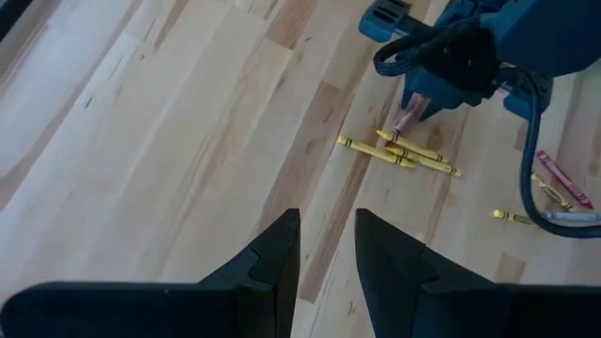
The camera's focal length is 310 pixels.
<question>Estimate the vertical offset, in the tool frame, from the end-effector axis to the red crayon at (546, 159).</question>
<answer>Down: 5.7 centimetres</answer>
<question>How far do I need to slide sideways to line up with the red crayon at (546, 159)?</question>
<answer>Right: 29.1 centimetres</answer>
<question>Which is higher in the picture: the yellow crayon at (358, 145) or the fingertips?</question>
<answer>The yellow crayon at (358, 145)</answer>
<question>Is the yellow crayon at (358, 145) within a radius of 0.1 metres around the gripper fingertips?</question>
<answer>No</answer>
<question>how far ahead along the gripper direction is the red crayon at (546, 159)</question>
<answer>Around 26.1 centimetres</answer>
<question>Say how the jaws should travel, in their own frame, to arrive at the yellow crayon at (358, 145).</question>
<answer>Right: 5.1 centimetres, down: 3.4 centimetres and forward: 23.3 centimetres</answer>
